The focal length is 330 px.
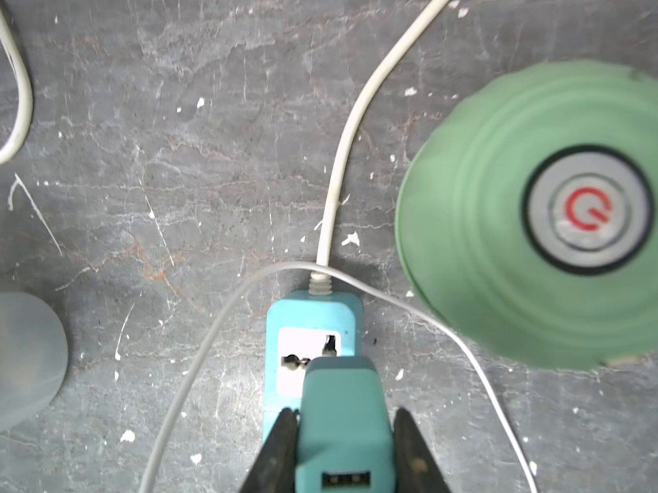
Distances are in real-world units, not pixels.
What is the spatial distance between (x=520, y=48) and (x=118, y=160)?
0.863ft

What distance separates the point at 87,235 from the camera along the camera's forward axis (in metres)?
0.240

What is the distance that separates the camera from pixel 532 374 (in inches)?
6.88

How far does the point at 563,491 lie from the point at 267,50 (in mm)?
295

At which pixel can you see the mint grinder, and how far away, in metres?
[472, 228], 0.080 metres

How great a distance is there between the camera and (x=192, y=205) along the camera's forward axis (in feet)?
0.725

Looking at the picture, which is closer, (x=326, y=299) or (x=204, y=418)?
(x=326, y=299)

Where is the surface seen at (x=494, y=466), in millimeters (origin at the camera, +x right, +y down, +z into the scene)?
(93, 115, 180)

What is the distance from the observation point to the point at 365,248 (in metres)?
0.195

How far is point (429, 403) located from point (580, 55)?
0.200 m

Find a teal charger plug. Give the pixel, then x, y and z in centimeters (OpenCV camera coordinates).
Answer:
[346, 431], at (0.4, 4.0, 7.7)

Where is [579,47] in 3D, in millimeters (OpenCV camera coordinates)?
(138, -102, 167)

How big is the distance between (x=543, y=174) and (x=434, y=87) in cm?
13.2

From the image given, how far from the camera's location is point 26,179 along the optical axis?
25.1 centimetres

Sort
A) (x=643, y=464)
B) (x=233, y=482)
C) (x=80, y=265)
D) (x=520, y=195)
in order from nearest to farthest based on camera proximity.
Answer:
1. (x=520, y=195)
2. (x=643, y=464)
3. (x=233, y=482)
4. (x=80, y=265)

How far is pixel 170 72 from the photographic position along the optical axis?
224 millimetres

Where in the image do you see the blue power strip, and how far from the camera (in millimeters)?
(346, 314), 163 millimeters

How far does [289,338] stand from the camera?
0.548 ft

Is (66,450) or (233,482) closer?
(233,482)

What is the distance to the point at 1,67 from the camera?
0.256 metres
